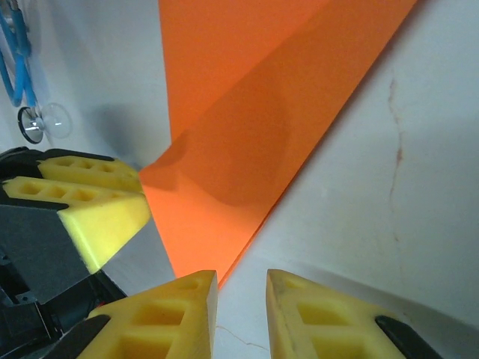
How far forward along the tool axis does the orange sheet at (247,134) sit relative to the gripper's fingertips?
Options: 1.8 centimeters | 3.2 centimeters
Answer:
3.2 centimeters
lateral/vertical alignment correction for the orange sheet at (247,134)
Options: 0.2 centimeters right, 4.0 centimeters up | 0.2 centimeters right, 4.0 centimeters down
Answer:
0.2 centimeters right, 4.0 centimeters up
